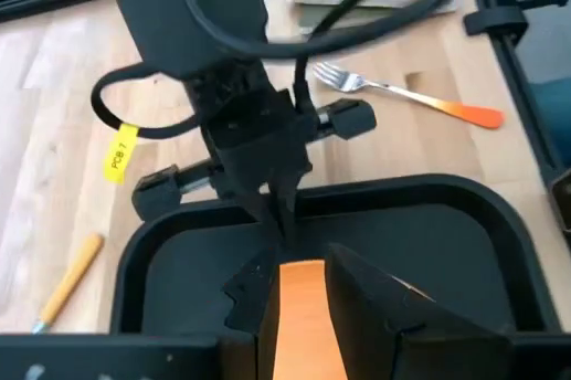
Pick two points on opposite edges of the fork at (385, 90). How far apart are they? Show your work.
Physical span ≈ 19.7 cm
Endpoints: (314, 71), (501, 123)
Span in pixels = √((501 − 314)² + (123 − 71)²) = 194 px
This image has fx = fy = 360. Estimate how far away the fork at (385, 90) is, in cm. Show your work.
Distance from the camera = focal length × physical span / span in pixels = 360 × 19.7 / 194 = 36.6 cm
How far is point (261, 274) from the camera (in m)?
0.08
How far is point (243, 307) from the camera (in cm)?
6.7
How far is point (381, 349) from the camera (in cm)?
6.5
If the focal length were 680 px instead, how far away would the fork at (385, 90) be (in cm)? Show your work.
Distance from the camera = focal length × physical span / span in pixels = 680 × 19.7 / 194 = 69.1 cm
